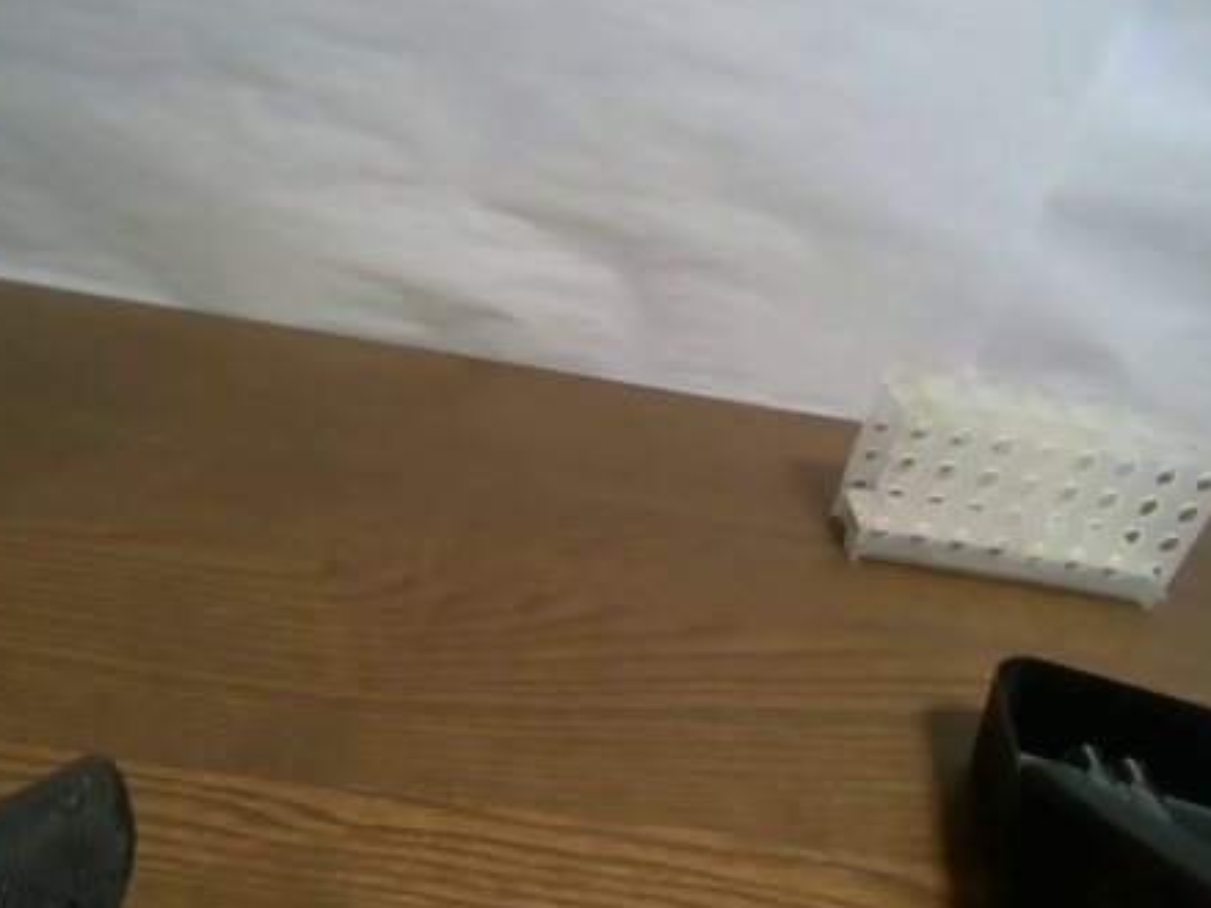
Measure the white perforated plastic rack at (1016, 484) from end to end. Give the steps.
Real size ≈ 18.6 cm
Endpoints: (854, 457), (1208, 515)
Size in the image = √((1208 - 854)² + (515 - 457)²) = 359 px
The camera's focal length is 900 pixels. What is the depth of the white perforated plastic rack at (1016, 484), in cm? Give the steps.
Depth = focal length · real size / size in the image = 900 · 18.6 / 359 = 46.6 cm
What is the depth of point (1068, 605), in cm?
47.9
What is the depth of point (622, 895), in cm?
28.6
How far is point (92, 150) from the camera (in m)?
0.582
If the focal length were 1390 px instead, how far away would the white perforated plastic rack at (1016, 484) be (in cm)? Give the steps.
Depth = focal length · real size / size in the image = 1390 · 18.6 / 359 = 72.0 cm
